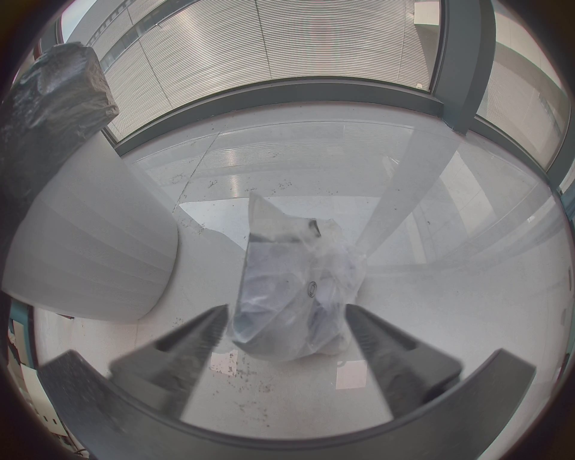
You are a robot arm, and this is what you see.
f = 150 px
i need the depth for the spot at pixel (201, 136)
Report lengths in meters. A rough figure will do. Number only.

0.34

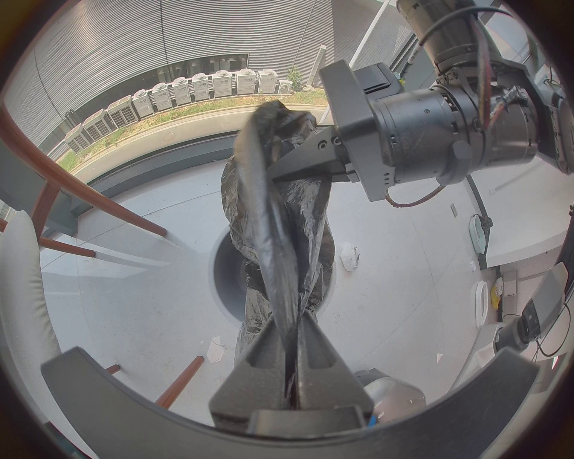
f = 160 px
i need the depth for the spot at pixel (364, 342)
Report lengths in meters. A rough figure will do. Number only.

0.48

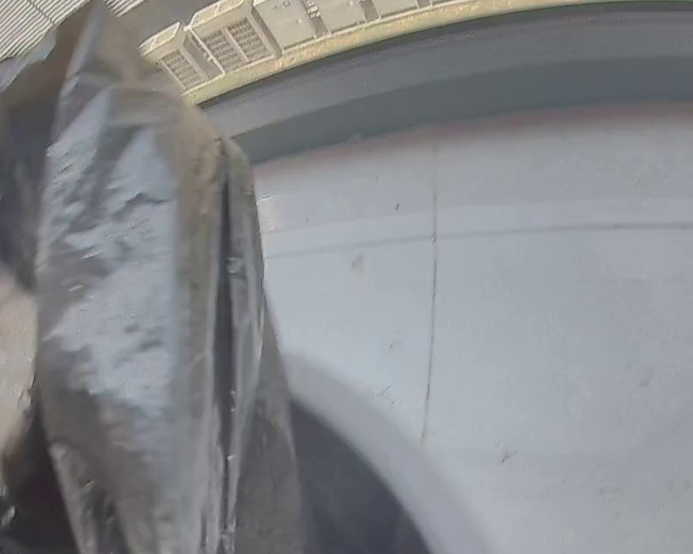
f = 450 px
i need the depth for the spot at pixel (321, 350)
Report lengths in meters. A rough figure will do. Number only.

0.39

